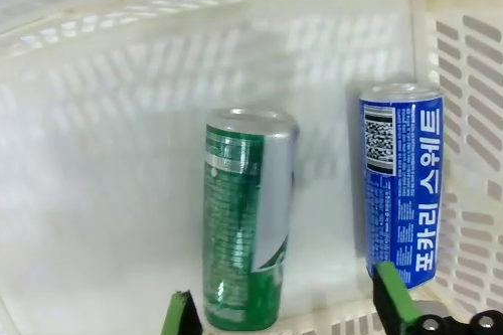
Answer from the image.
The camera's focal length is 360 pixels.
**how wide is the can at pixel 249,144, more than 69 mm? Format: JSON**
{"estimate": false}

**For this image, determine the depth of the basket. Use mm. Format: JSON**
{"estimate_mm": 190}

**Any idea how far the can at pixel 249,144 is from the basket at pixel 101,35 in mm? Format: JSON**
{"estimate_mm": 110}

